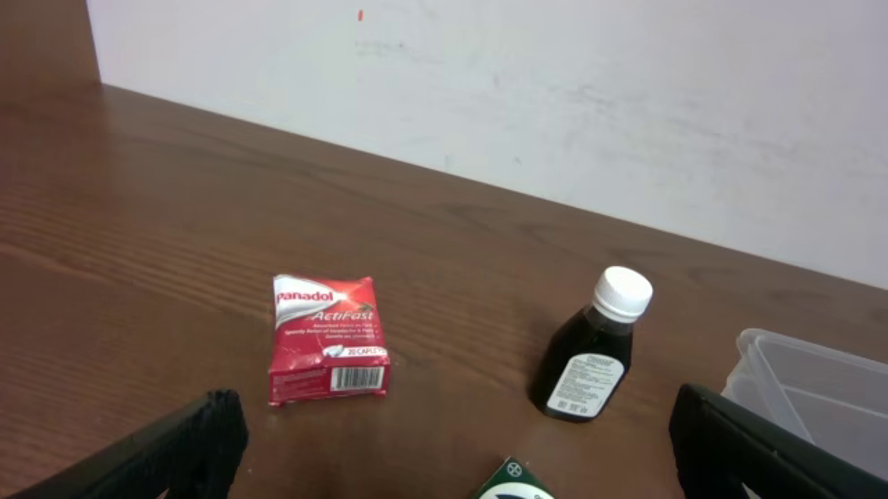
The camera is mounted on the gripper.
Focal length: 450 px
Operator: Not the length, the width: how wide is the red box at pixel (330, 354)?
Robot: 6.4 centimetres
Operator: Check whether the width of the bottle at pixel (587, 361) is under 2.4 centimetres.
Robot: nope
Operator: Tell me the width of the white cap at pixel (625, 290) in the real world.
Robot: 3.0 centimetres
